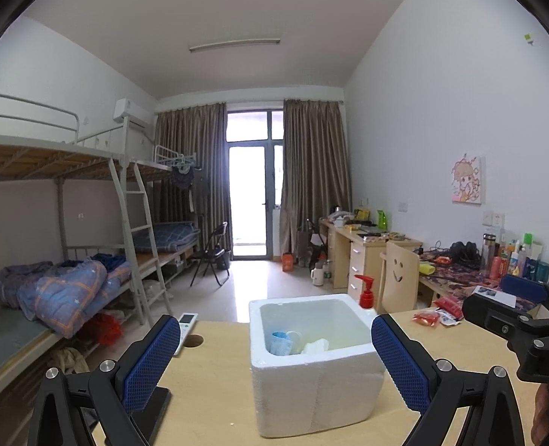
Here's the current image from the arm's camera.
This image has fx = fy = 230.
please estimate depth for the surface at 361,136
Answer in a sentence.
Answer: The camera depth at the surface at 361,136 is 2.99 metres.
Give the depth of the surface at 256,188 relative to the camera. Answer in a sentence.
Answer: Relative to the camera, the surface at 256,188 sits at a depth of 3.83 metres.
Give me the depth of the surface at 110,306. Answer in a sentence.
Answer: The image puts the surface at 110,306 at a depth of 1.73 metres.
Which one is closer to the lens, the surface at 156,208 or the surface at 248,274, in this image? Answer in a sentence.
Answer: In the depth comparison of the surface at 156,208 and the surface at 248,274, the closer one is the surface at 248,274.
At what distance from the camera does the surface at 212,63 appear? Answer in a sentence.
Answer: The image puts the surface at 212,63 at a depth of 2.70 metres.
